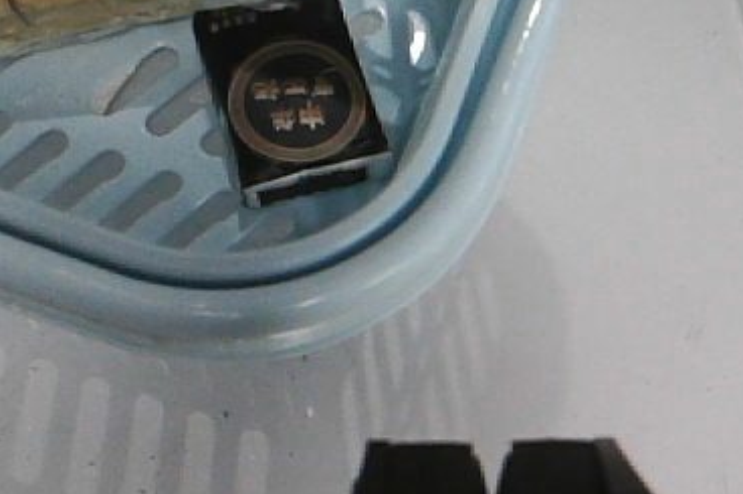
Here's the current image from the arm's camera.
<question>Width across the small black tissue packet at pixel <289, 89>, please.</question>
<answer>About 5.3 cm, judging by the image.</answer>
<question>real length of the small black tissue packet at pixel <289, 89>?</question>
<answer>My estimate is 7.4 cm.</answer>
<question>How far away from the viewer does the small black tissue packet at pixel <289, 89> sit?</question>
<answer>Depth: 36.4 cm.</answer>
